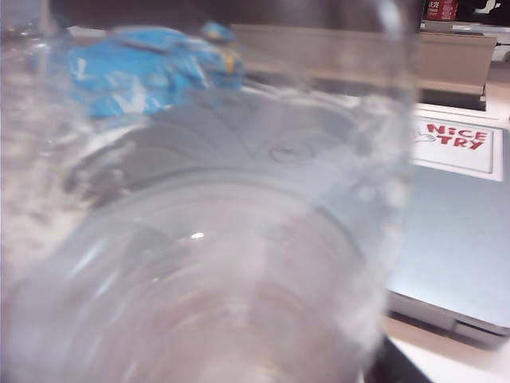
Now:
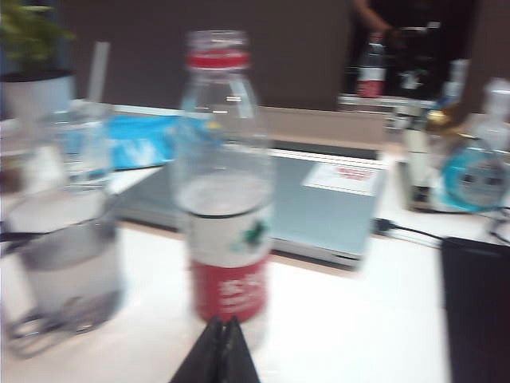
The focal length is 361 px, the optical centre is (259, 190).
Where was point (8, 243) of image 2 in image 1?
out of view
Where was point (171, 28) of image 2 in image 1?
out of view
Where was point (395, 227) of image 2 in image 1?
out of view
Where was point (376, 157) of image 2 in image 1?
[476, 105]
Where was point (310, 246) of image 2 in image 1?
[403, 298]
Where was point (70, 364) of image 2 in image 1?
out of view
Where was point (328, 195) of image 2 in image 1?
[420, 176]
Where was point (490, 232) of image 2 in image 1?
out of view
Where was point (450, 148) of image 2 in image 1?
out of view
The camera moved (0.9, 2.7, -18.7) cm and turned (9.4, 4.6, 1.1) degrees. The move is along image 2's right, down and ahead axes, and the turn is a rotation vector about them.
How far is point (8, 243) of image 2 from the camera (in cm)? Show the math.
Same point in image 1: out of view, so can't triangulate
Estimated depth ≈ 24.7 cm
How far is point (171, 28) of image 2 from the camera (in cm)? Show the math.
Same point in image 1: out of view, so can't triangulate
Estimated depth ≈ 79.7 cm
